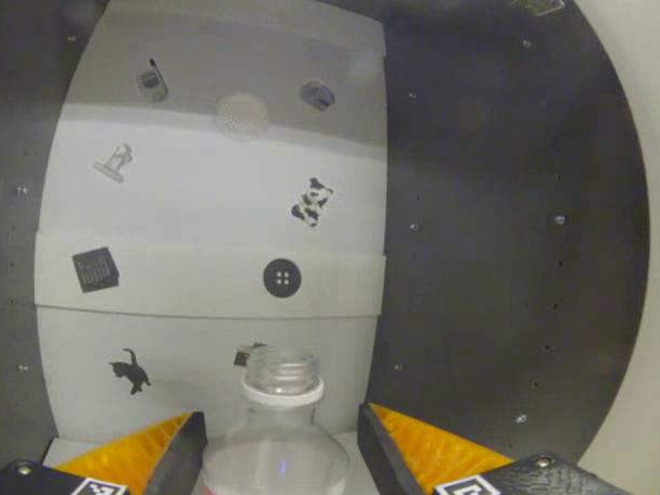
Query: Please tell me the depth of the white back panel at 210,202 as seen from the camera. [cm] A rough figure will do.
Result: 32 cm.
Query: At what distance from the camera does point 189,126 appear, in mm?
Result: 308 mm or so.
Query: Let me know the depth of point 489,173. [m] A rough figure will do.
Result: 0.27 m, roughly.
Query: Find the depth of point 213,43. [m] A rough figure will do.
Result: Estimated at 0.32 m.
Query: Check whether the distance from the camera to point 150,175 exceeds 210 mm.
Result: yes
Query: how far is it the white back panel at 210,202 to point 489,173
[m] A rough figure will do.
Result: About 0.26 m, straight-line.
